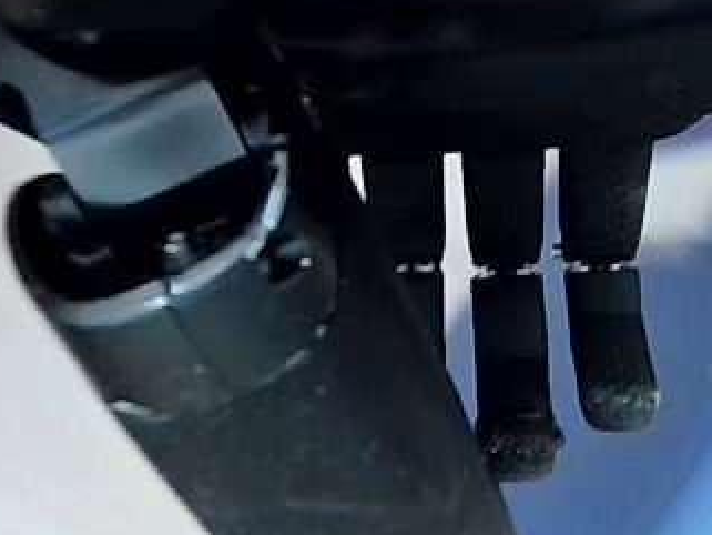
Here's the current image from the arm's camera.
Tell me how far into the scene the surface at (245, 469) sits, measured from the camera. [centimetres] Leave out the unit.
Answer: 6.3
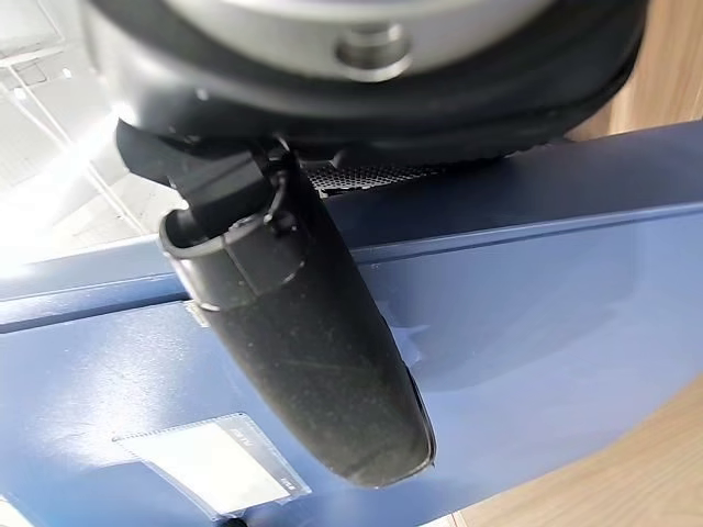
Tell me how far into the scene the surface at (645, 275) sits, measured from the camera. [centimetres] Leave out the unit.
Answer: 10.4
